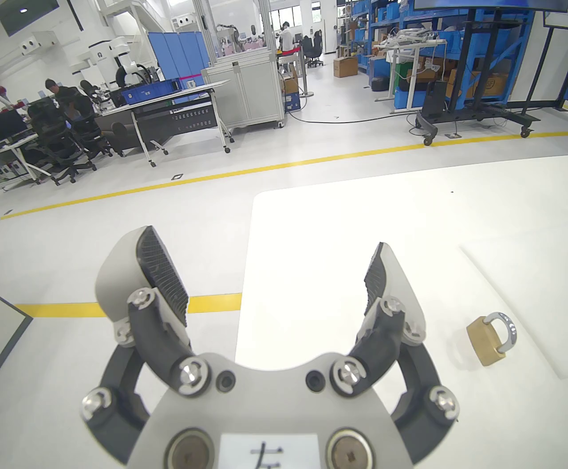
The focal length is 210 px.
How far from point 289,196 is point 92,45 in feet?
14.03

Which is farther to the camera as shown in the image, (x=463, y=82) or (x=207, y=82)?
(x=207, y=82)

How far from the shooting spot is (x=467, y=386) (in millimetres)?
207

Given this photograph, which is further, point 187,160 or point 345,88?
point 345,88

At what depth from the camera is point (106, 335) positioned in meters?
1.17

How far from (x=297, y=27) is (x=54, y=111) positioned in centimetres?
669.9

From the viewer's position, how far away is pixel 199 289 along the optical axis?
1255 mm

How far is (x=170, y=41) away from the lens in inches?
210.38

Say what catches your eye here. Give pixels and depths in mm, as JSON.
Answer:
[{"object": "padlock", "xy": [486, 342], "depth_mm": 212}]

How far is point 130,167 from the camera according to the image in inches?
116.03

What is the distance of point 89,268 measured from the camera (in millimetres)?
1588

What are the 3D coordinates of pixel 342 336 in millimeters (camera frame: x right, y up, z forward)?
(84, -129, 267)

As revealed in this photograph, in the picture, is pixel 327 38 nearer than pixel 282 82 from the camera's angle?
No

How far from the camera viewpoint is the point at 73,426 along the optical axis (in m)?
0.86

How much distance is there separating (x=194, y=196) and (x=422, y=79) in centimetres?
302.9

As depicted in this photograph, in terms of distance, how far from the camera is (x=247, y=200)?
1829mm

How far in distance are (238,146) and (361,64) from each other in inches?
181.87

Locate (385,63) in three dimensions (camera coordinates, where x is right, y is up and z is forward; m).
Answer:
(1.960, 3.064, 3.600)
